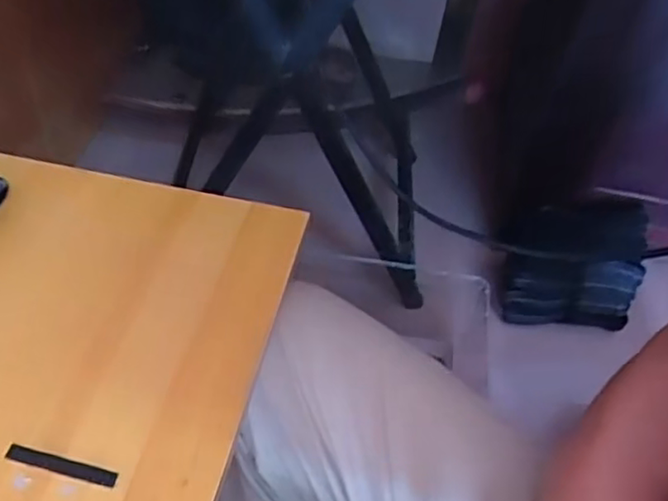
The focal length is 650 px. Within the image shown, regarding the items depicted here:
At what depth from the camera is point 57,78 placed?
1.307m

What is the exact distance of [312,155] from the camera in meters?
1.157

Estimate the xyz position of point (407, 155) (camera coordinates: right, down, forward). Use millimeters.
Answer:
(162, -211, 1479)

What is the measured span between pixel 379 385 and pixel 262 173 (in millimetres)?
739

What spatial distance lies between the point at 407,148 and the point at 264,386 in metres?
1.068

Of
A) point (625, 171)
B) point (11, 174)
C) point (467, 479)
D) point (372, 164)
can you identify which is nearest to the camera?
point (467, 479)

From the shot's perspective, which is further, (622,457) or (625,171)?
(625,171)

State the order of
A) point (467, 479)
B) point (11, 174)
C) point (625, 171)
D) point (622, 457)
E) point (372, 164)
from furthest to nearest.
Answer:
1. point (372, 164)
2. point (625, 171)
3. point (11, 174)
4. point (467, 479)
5. point (622, 457)

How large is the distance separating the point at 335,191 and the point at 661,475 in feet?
2.917

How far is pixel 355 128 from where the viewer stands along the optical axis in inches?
54.36

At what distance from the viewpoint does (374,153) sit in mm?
1410

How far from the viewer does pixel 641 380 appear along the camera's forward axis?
412mm

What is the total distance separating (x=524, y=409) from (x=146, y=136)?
3.301 feet

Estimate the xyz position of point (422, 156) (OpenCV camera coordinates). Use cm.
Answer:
(19.5, -21.0, 149.5)

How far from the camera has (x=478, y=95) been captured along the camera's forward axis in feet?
5.318

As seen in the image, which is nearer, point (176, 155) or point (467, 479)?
point (467, 479)

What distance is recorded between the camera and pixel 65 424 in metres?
0.406

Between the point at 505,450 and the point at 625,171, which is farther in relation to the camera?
the point at 625,171

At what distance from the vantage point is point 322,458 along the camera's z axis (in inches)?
18.96

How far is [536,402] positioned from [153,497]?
107.1 cm

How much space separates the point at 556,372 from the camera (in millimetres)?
1303

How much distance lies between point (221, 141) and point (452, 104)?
57.2 cm

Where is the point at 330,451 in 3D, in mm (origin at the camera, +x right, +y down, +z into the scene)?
(-3, 148, 475)
